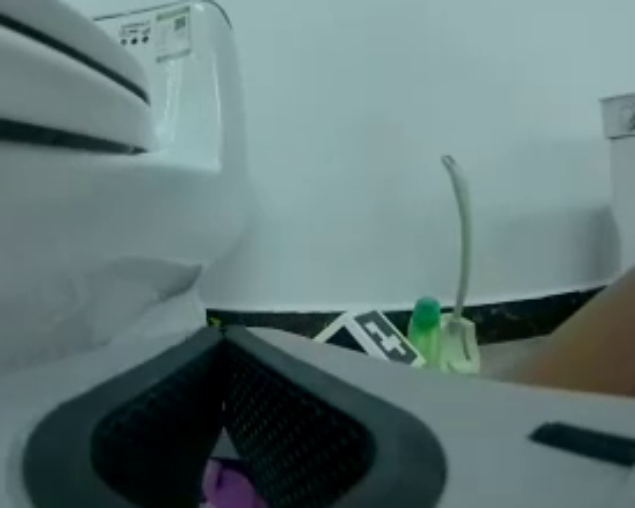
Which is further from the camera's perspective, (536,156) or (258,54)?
(536,156)

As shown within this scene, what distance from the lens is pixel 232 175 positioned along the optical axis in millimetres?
376

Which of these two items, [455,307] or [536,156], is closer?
[455,307]

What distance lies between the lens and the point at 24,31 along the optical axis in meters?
0.068

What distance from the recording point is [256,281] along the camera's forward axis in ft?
2.461

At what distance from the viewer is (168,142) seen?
336mm

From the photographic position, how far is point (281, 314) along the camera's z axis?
762 millimetres

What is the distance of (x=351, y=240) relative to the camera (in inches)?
29.53

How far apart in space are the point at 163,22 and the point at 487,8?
2.425 feet

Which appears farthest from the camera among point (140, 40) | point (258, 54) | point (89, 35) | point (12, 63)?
point (258, 54)

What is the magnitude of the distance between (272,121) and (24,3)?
0.647 metres

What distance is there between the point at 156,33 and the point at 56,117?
349mm

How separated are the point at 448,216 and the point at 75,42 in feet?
2.505

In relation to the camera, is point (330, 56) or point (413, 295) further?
point (413, 295)

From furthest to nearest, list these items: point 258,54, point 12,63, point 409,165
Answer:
point 409,165
point 258,54
point 12,63

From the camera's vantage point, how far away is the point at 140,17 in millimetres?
335

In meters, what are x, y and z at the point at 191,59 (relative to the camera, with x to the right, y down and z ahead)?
(-0.138, -0.220, 0.337)

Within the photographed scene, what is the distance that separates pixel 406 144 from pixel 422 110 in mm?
83

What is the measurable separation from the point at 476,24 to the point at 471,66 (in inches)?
4.07

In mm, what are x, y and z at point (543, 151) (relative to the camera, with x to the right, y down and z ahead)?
(528, -202, 760)

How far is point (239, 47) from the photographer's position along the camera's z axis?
63.9 cm

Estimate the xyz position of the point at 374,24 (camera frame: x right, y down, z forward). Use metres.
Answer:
(0.146, -0.476, 0.658)

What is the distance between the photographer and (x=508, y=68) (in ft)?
2.331
